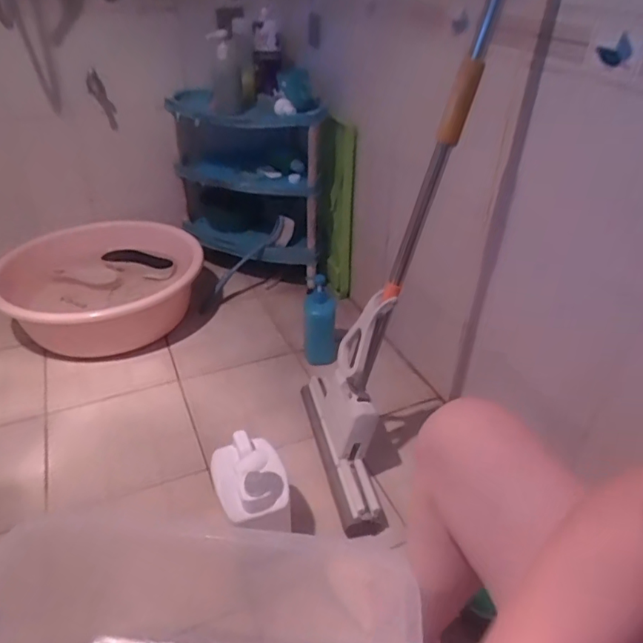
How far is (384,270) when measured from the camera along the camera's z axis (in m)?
1.678

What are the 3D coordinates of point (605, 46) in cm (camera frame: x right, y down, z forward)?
(33.4, -32.4, 62.5)

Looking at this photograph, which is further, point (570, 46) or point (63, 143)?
point (63, 143)

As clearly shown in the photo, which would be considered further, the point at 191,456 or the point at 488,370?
the point at 488,370

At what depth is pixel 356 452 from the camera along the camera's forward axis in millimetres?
1005

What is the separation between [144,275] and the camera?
62.64 inches

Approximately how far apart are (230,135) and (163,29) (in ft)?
0.967

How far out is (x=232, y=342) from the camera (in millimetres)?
1436

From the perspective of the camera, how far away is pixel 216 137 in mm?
1495

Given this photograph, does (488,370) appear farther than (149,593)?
Yes

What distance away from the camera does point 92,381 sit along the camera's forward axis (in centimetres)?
129.6

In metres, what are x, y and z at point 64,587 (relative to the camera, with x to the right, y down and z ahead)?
(-0.361, 0.374, 0.746)

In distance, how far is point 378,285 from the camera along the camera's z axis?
176.4cm

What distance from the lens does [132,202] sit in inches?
64.24

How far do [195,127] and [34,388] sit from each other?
0.806m

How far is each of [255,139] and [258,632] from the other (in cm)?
117.0

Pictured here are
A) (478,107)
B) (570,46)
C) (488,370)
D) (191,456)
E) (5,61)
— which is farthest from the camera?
(5,61)

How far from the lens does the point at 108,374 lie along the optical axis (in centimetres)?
131.3

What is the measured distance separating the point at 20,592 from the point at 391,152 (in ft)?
3.559

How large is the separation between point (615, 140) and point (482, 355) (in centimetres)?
55.3

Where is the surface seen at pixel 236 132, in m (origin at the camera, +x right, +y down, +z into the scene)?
(-0.231, -0.515, 1.446)

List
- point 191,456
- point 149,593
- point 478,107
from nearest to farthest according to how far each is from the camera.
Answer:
point 149,593 < point 478,107 < point 191,456

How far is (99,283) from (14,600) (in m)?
1.003
